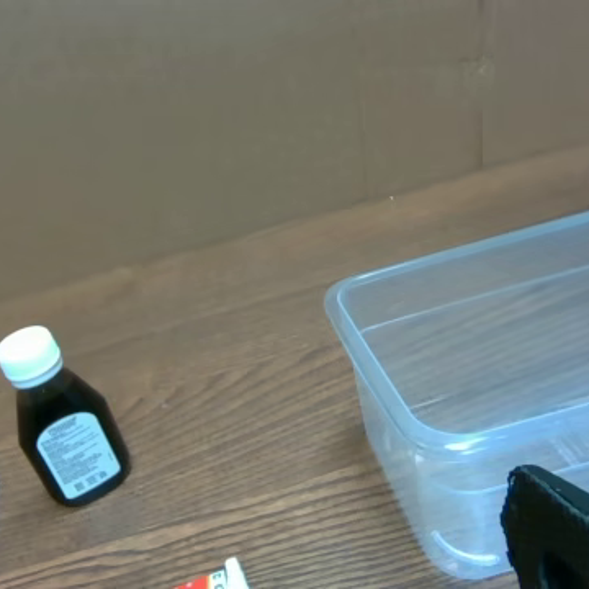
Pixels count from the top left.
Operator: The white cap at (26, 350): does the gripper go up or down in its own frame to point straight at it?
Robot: down
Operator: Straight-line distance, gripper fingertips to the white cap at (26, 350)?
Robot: 21 cm
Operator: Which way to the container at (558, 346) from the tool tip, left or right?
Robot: right
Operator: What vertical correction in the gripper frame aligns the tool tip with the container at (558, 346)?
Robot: 11 cm down
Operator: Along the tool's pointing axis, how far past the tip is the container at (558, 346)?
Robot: 23 cm
